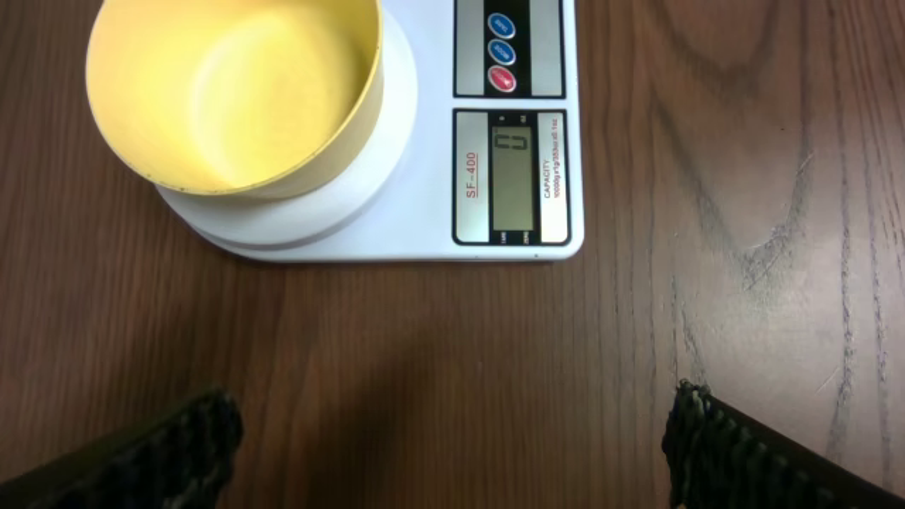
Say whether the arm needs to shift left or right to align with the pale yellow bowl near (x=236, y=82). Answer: left
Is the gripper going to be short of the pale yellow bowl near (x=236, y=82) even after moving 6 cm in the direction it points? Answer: Yes.
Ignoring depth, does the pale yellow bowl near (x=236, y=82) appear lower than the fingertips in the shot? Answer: No.
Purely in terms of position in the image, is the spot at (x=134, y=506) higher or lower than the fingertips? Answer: Lower.
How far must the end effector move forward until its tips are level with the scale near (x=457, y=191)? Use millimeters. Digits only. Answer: 138
